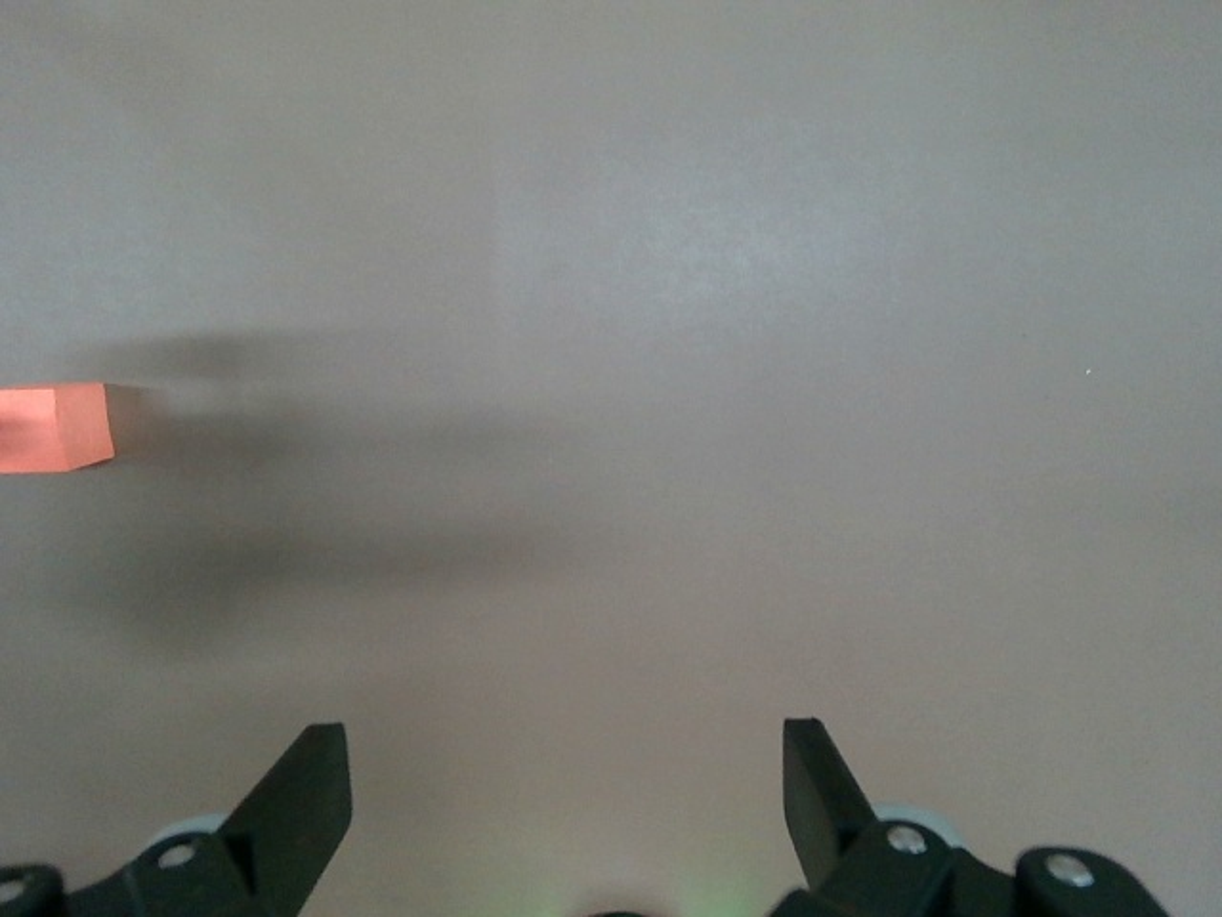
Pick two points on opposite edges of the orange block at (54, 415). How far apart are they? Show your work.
Actual size ≈ 6.4 cm
Edges: (52, 384), (58, 470)
Size in the image = √((58 − 52)² + (470 − 384)²) = 86 px
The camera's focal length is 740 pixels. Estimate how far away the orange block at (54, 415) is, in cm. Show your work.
Depth = focal length × actual size / size in the image = 740 × 6.4 / 86 = 55.1 cm
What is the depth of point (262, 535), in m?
0.639
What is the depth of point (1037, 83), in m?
0.585
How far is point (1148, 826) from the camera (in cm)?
71.4
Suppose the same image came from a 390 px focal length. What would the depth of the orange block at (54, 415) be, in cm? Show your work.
Depth = focal length × actual size / size in the image = 390 × 6.4 / 86 = 29.0 cm
